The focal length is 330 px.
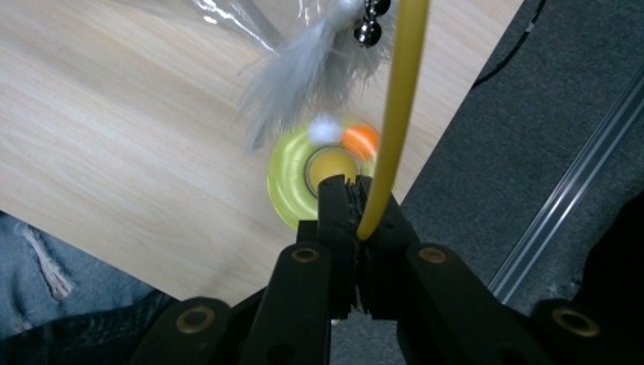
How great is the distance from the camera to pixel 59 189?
30.5 cm

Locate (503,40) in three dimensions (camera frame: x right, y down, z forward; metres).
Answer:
(0.537, -0.418, 0.968)

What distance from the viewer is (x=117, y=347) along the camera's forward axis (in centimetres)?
36.6

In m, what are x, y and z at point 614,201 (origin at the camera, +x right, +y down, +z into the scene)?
(0.934, 0.062, 1.045)

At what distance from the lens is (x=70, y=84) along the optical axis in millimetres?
293

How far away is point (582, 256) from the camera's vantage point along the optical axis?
1.067 meters

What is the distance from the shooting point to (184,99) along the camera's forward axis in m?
0.298

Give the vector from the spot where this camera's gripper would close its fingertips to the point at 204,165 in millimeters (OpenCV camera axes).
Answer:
(-118, -22, 194)

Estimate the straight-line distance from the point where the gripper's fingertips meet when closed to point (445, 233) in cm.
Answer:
101.9

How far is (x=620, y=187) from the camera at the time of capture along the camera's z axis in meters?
1.040

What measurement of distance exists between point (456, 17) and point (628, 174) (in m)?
1.125

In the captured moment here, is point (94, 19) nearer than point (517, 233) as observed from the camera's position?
Yes

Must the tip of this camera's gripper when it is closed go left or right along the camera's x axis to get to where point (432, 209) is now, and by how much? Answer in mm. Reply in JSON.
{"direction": "right", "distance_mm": 337}

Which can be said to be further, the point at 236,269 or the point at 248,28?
the point at 236,269

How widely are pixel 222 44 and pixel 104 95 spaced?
0.381ft

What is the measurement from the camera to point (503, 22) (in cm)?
30.4

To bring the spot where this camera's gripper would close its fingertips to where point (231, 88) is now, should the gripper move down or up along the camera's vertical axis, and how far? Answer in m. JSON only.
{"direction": "up", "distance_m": 0.091}

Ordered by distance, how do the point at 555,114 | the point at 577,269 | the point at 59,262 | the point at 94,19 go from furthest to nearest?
the point at 577,269, the point at 555,114, the point at 59,262, the point at 94,19

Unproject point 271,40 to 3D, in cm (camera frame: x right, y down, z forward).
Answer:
(-4.5, -12.7, 29.4)

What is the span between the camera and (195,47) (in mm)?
293

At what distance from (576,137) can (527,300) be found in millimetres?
543

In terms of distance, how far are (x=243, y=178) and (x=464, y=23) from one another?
0.818ft

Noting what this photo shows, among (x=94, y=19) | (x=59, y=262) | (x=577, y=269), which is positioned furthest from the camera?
(x=577, y=269)

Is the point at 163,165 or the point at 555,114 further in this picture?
the point at 555,114

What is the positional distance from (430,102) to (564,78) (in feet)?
3.140

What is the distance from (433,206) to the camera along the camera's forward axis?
3.380 ft

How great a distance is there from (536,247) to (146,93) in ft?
3.869
